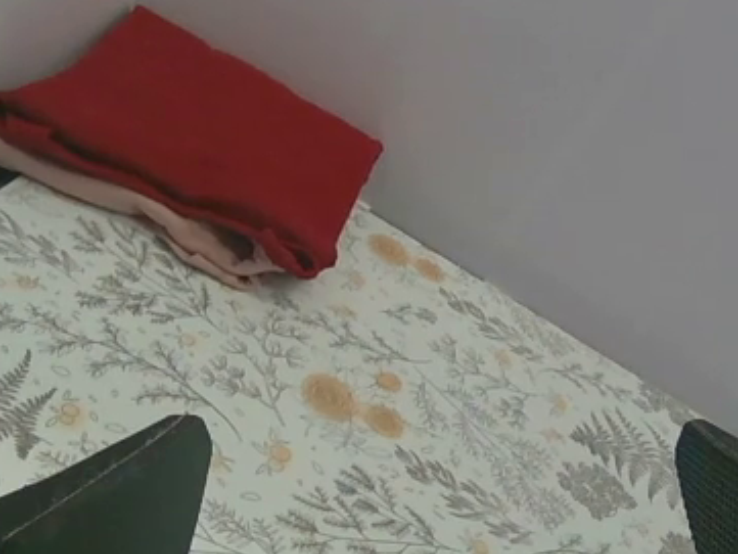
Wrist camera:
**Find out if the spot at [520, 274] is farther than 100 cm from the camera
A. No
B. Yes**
A. No

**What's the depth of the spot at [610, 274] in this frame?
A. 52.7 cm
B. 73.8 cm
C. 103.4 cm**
B. 73.8 cm

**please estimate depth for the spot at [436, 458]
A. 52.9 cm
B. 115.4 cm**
A. 52.9 cm

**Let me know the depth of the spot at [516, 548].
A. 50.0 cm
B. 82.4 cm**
A. 50.0 cm

